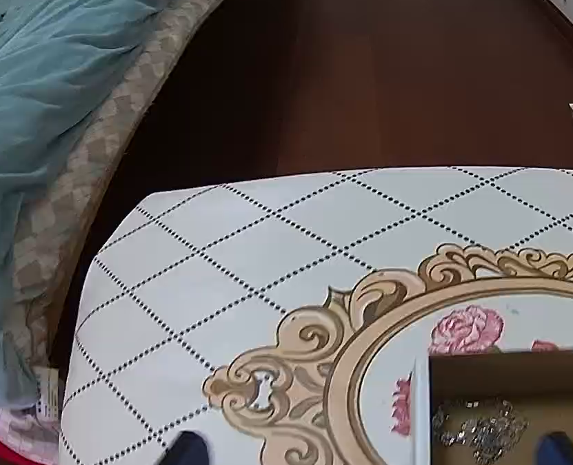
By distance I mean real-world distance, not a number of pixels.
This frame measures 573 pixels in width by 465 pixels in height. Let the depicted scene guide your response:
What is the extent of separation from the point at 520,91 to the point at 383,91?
393 mm

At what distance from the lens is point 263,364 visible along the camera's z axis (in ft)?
0.813

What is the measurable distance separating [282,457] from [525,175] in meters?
0.270

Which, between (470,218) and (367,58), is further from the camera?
(367,58)

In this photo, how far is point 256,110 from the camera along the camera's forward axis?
1.153 meters

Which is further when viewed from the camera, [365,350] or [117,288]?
[117,288]

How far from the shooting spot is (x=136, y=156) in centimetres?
115.4

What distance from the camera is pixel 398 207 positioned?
11.69 inches

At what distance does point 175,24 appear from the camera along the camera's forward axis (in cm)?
67.0

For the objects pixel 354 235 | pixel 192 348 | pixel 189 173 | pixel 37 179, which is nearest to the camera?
pixel 192 348

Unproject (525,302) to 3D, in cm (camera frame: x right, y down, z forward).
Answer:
(14.9, 4.0, 23.3)

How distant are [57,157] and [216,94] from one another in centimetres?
90.0

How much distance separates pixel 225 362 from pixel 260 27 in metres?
1.541

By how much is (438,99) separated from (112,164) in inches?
33.91

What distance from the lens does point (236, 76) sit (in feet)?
4.253

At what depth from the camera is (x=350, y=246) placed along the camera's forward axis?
0.934 ft

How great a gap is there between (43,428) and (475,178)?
1.468 feet

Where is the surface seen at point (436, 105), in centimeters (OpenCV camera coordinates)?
(37.5, -35.0, 103.9)

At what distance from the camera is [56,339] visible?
42.5 cm

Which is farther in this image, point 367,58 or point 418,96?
point 367,58

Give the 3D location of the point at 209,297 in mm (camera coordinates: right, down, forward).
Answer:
(-54, 43, 286)

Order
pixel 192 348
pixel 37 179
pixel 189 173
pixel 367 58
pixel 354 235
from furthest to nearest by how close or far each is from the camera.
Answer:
pixel 367 58
pixel 189 173
pixel 37 179
pixel 354 235
pixel 192 348

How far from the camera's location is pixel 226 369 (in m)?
0.251
